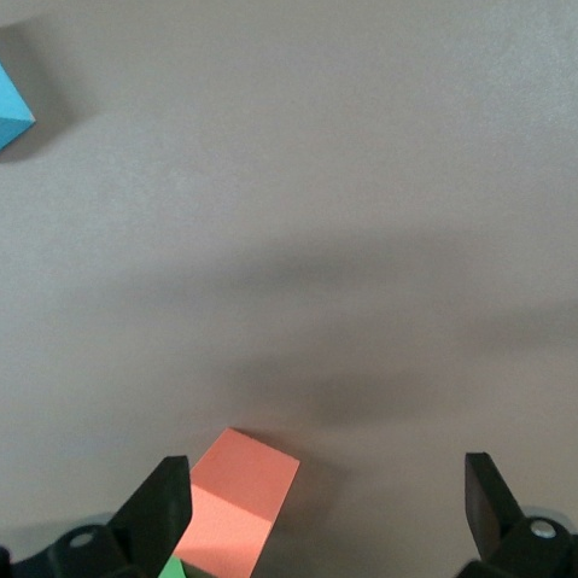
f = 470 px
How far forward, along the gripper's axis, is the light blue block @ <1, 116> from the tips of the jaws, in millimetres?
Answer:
128 mm
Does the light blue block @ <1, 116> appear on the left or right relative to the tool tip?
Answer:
left
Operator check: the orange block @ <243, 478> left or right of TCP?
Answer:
left
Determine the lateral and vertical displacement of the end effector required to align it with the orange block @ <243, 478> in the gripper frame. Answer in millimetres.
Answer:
left: 62 mm, then down: 75 mm
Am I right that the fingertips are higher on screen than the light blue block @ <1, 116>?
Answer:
no
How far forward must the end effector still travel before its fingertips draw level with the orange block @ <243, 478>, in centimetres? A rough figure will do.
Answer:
12 cm
